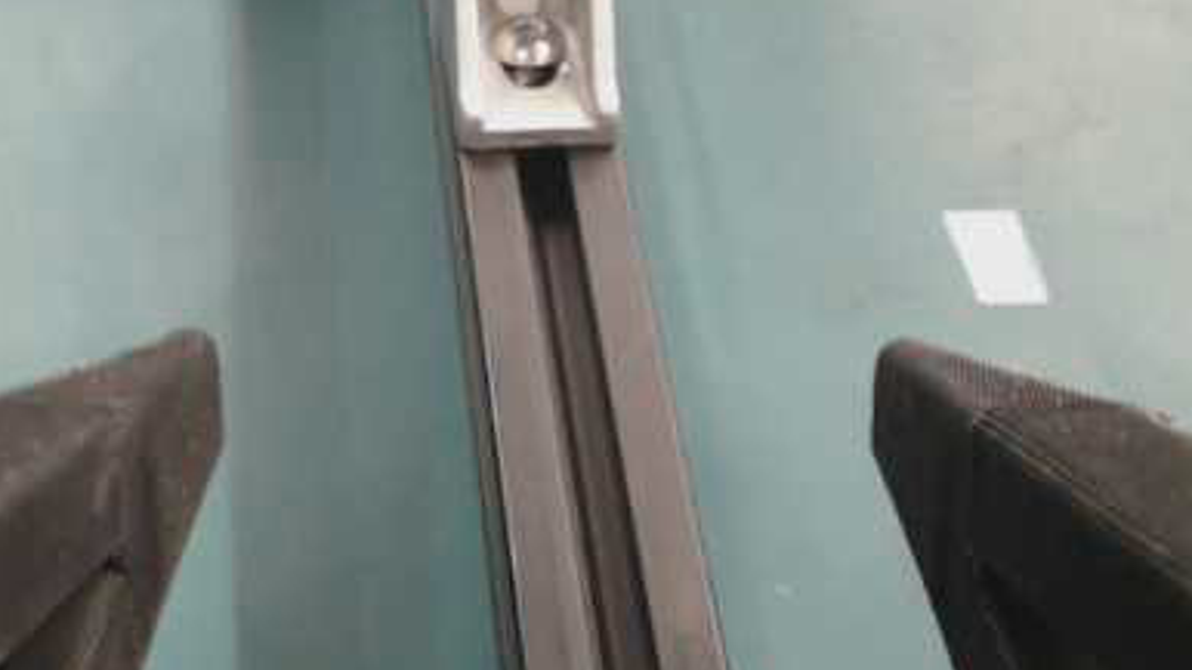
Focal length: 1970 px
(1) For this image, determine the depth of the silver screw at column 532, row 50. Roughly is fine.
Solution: Around 234mm
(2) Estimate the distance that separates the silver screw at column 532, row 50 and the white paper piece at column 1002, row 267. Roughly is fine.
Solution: Around 79mm
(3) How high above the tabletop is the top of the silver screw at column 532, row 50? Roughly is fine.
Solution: Around 42mm
